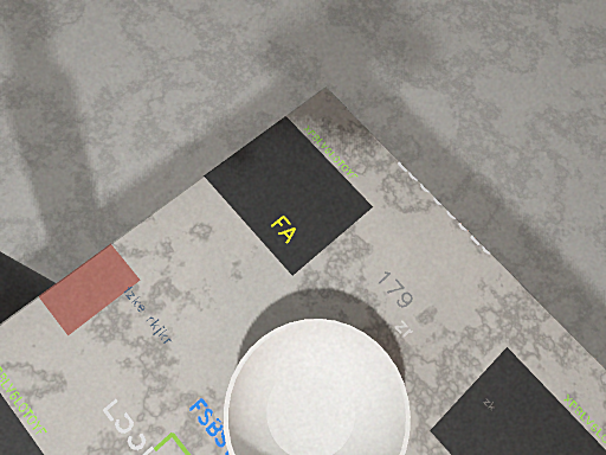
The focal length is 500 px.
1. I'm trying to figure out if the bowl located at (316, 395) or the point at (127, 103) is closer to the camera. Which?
The bowl located at (316, 395)
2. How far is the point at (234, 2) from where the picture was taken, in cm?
142.4 centimetres
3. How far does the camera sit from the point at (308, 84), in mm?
1361 millimetres
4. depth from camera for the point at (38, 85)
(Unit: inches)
50.4 inches
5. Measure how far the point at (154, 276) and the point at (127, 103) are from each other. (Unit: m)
1.038 metres
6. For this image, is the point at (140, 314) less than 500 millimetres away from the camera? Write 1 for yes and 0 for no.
1
